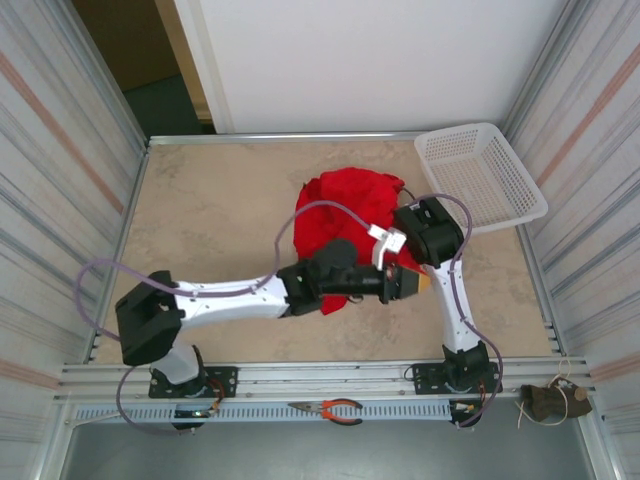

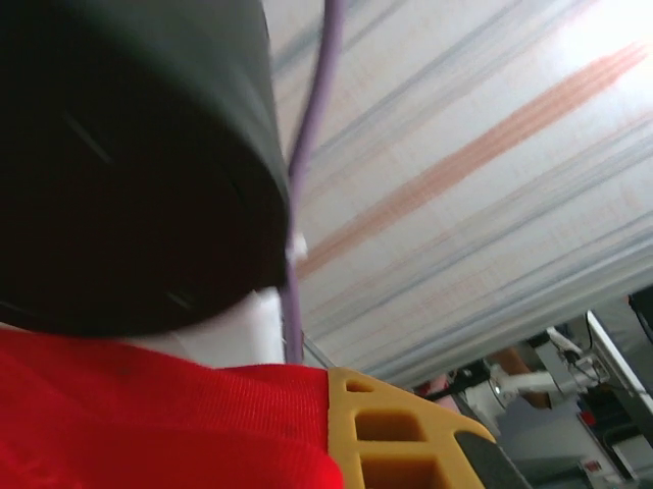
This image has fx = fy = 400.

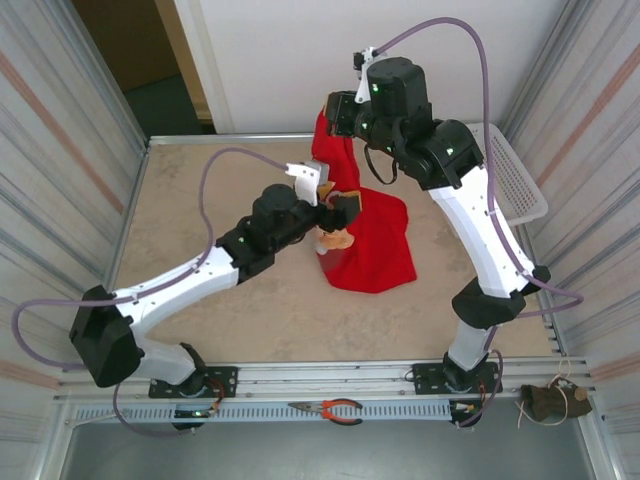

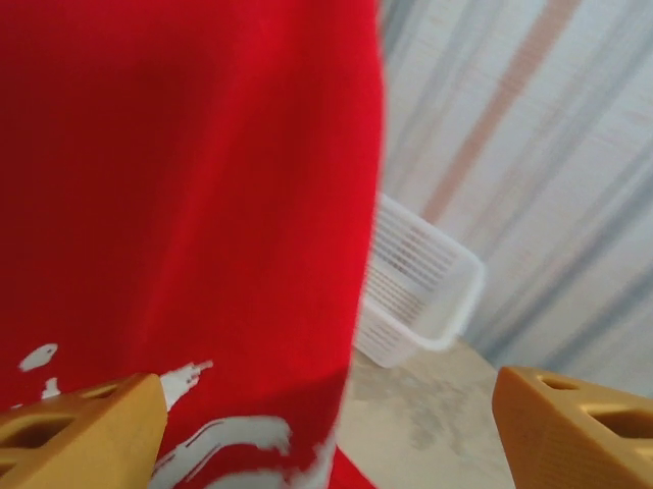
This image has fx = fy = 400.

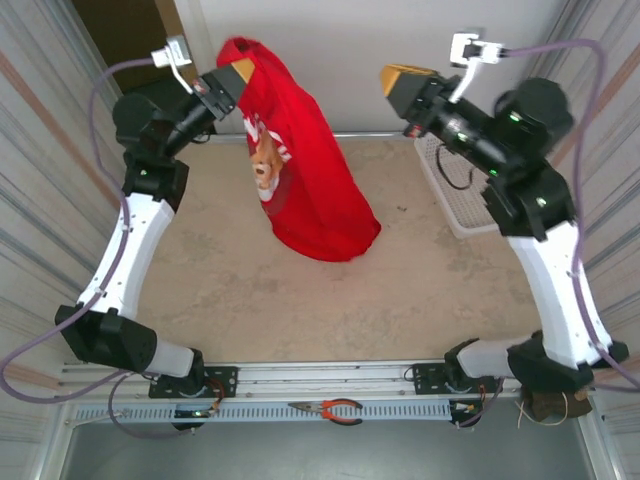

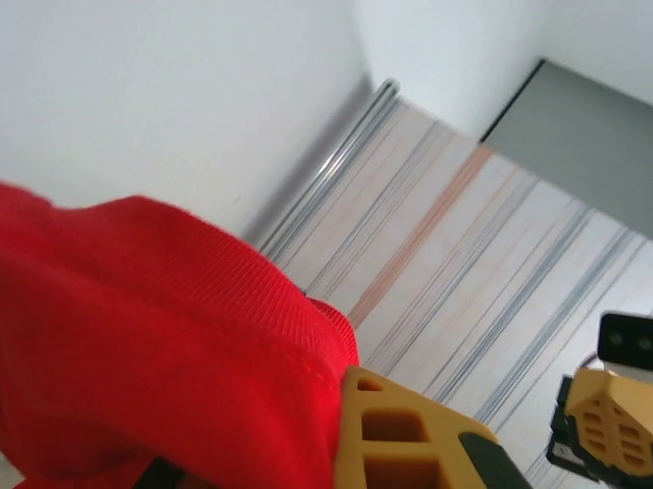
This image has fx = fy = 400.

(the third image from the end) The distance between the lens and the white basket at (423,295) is 65.3 centimetres.
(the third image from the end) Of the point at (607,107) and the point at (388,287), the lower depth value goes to the point at (607,107).
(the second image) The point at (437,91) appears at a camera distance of 45.8 centimetres.
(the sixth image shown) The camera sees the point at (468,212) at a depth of 81.0 centimetres.
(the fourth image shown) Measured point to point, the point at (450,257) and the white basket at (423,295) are 7.7 centimetres apart.
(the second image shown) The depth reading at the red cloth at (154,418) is 6.3 centimetres.
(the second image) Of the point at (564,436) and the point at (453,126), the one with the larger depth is the point at (564,436).
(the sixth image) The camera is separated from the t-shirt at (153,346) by 6.0 centimetres.
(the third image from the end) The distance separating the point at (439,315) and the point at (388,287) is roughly 12.0 centimetres.
